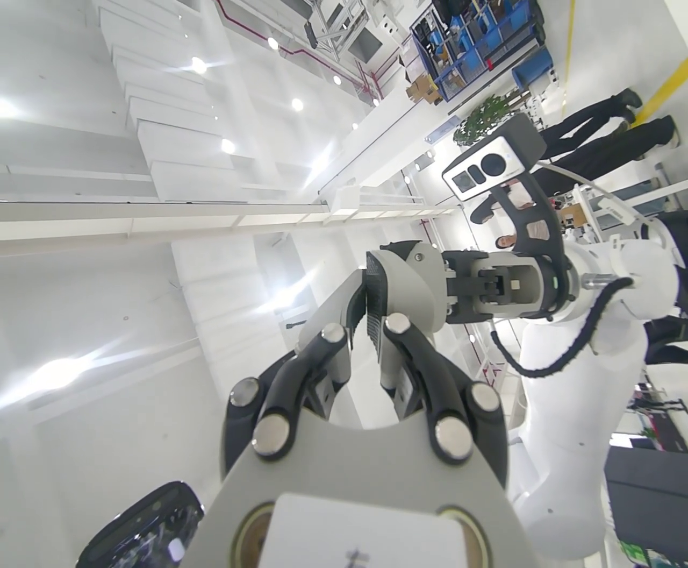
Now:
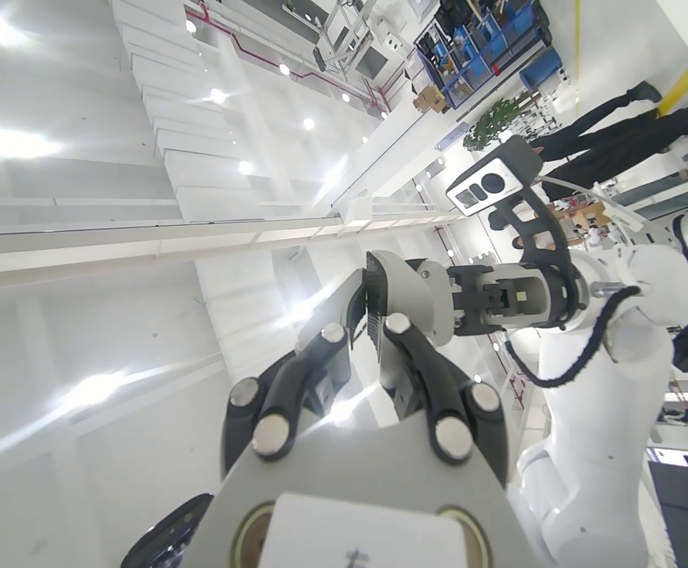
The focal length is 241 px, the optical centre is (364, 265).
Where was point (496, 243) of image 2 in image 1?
[478, 239]
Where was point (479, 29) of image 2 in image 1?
[476, 20]
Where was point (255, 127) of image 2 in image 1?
[239, 102]
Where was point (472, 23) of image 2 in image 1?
[469, 13]
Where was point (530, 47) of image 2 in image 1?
[524, 44]
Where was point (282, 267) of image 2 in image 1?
[265, 252]
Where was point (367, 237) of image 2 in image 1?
[353, 226]
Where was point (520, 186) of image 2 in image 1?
[522, 168]
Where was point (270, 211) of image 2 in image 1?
[254, 194]
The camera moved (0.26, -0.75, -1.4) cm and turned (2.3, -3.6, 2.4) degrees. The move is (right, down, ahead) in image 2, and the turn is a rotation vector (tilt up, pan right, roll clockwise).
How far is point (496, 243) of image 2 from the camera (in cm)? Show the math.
In image 1: (478, 239)
Lens distortion: small
Without the rotation = (478, 239) rotated by (-2.3, 3.6, -2.4) degrees = (496, 243)
Parallax in x = 496 − 496 = 0 px, too small to triangulate
Depth by eye ≈ 646.5 cm
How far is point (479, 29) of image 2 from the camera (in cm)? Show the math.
In image 1: (476, 20)
Lens distortion: small
Without the rotation = (476, 20) rotated by (-2.3, 3.6, -2.4) degrees = (480, 27)
Parallax in y = 27 − 29 = -2 px, too small to triangulate
Depth by eye ≈ 342.7 cm
